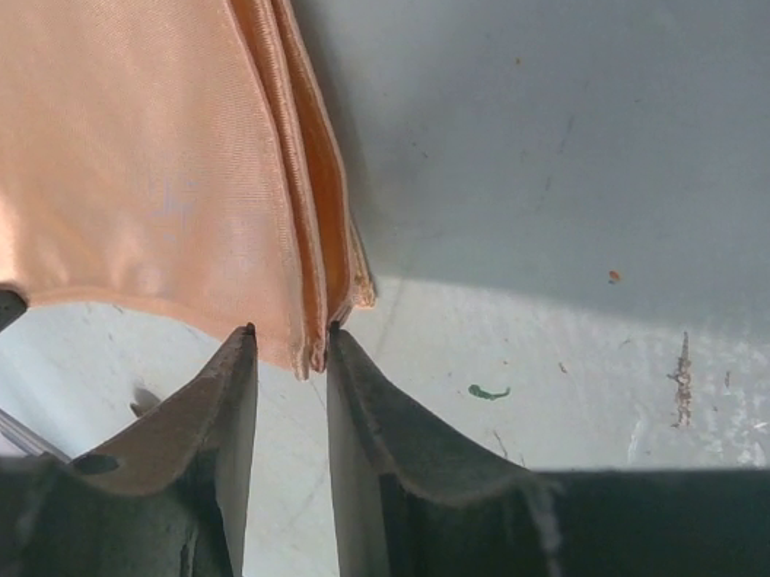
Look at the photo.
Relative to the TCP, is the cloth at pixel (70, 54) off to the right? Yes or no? no
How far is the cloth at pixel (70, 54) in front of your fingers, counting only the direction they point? 3.3 in
